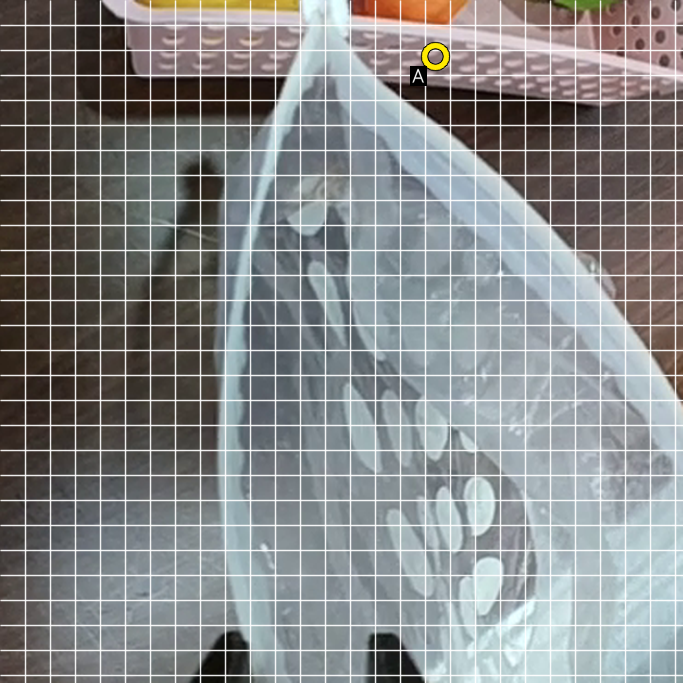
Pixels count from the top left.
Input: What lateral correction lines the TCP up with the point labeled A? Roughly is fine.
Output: right by 52 mm
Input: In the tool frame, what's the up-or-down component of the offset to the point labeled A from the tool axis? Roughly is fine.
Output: up by 97 mm
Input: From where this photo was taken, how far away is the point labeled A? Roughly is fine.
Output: roughly 235 mm
